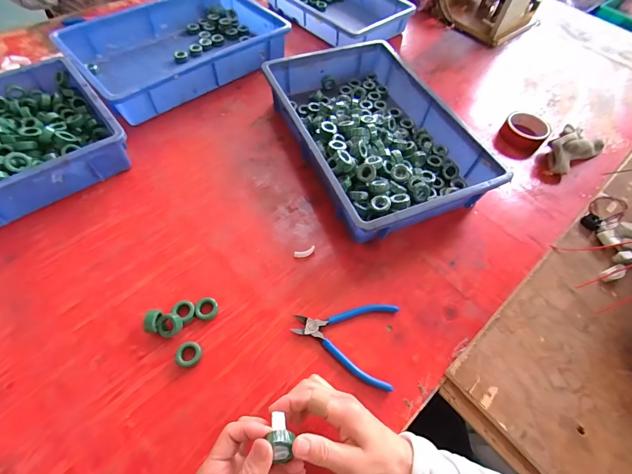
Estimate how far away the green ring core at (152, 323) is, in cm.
42.6
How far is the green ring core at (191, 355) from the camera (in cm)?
41.2
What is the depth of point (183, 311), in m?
0.436
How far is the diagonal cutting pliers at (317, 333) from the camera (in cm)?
44.1
